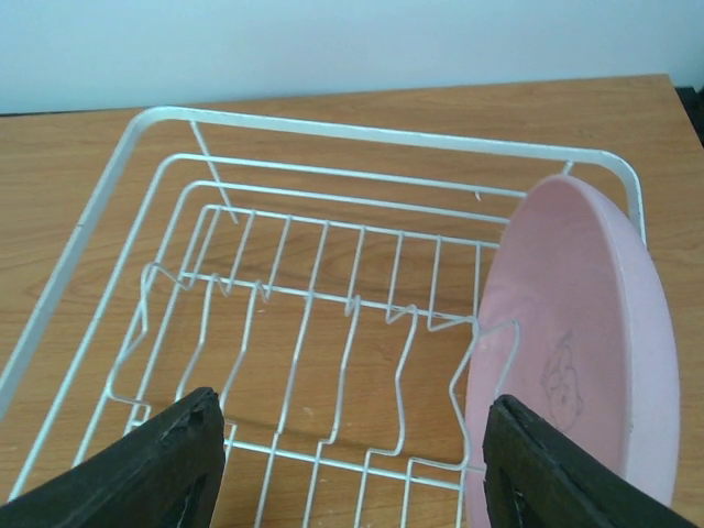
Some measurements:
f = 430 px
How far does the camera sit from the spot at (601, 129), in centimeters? approximately 39.8 cm
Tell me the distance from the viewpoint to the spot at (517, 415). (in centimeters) approximately 8.2 cm
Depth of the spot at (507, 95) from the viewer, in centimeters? approximately 42.1 cm
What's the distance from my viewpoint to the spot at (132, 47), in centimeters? approximately 39.2 cm
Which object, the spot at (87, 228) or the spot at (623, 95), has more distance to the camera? the spot at (623, 95)
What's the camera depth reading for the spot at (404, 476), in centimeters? approximately 28.2 cm
